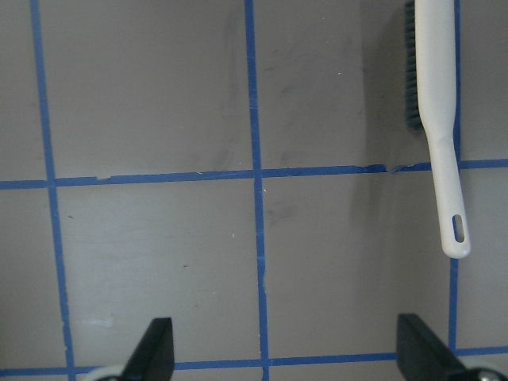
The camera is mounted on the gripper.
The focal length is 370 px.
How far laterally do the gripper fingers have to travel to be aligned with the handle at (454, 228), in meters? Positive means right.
+0.181
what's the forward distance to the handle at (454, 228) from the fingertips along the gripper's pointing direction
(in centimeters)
20.4
